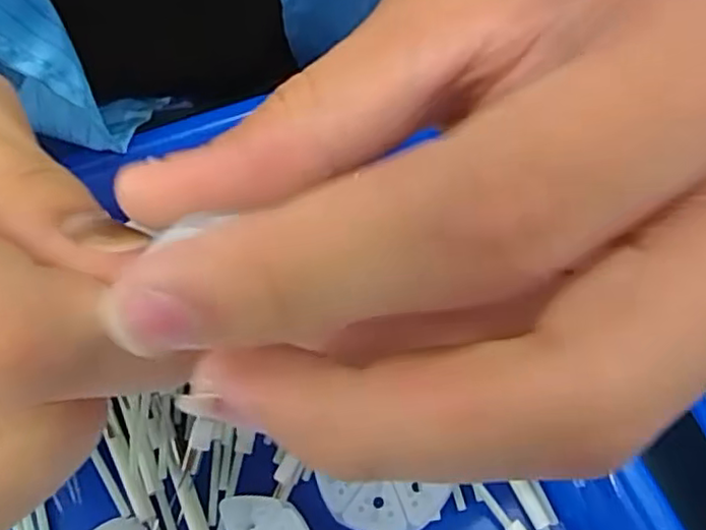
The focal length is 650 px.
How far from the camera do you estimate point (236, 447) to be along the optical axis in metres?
0.19

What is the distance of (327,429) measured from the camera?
0.08 metres

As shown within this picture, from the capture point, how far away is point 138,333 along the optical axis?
0.264 feet

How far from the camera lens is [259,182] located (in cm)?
9.9

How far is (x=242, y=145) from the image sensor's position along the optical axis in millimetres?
98

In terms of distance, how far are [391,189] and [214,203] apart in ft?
0.12

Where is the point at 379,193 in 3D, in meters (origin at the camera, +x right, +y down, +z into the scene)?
(0.003, -0.008, 0.073)

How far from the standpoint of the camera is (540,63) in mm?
102

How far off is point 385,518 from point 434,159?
0.424 ft

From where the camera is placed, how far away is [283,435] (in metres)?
0.09

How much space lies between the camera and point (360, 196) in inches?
2.89

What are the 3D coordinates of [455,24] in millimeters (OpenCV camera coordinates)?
(17, -39, 106)

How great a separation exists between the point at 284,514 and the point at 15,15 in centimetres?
14.4

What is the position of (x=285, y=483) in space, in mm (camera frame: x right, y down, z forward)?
(-19, 61, 181)

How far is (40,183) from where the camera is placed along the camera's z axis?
11.3 centimetres

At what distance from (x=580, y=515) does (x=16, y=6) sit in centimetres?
19.6
